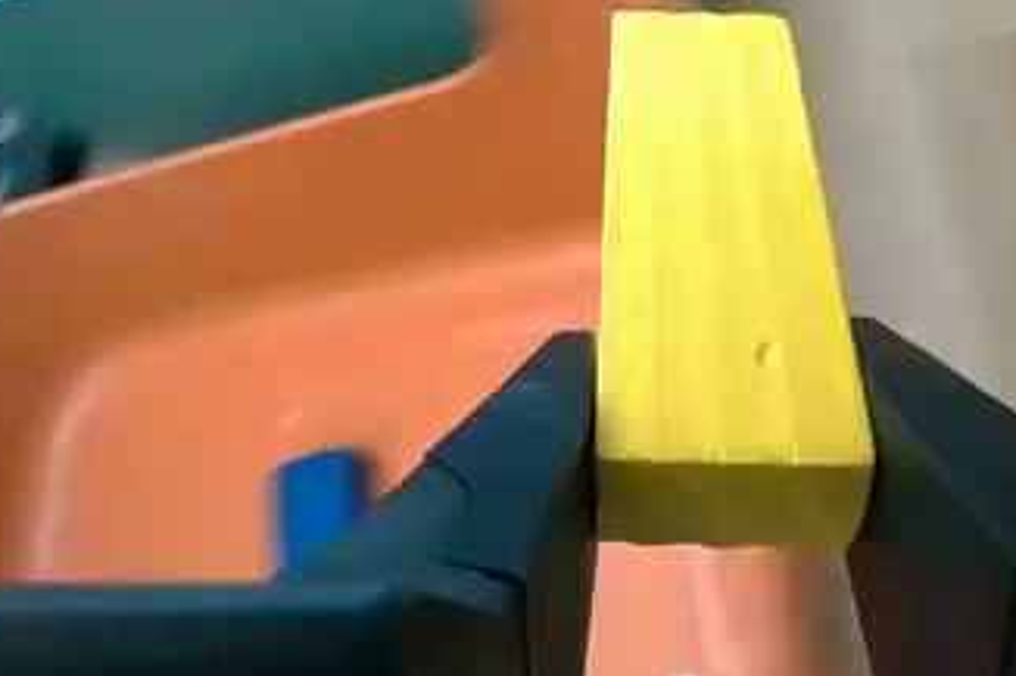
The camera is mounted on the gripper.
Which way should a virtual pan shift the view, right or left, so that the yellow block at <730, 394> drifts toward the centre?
right
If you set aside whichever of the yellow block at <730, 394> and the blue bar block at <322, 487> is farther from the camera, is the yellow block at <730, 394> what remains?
yes
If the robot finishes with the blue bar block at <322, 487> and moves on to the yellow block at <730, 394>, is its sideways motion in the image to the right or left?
right
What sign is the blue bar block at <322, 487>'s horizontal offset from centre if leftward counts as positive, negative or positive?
positive
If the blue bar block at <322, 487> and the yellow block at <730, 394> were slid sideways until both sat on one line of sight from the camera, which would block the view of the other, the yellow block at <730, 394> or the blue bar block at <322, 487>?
the yellow block
